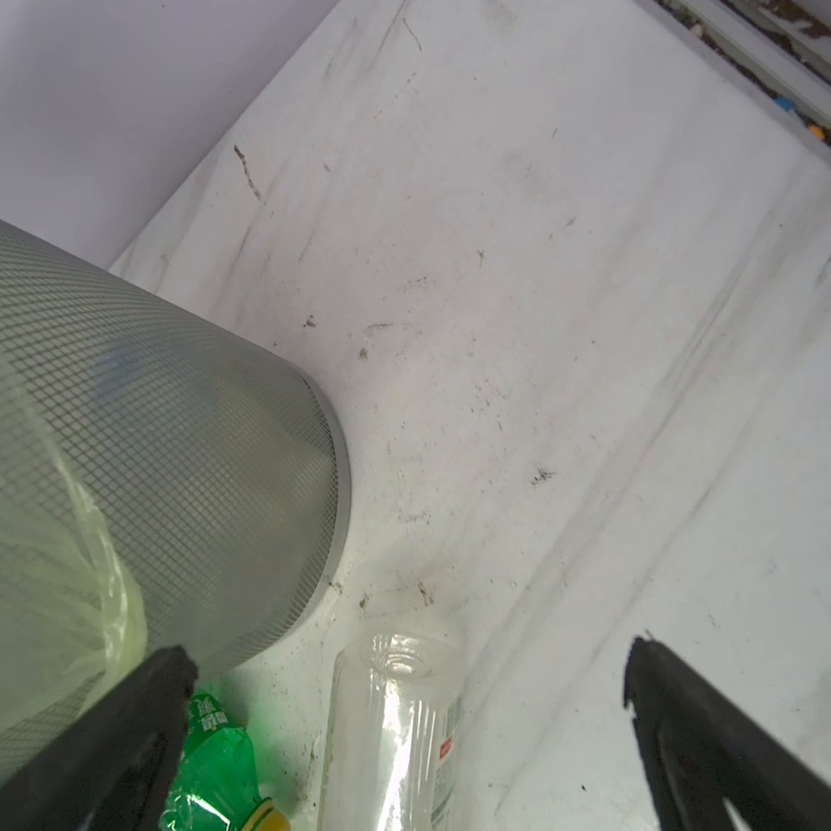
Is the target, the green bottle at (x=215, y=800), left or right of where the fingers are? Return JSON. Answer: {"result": "left"}
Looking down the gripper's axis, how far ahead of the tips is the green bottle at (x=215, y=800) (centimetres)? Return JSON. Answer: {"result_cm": 8.5}
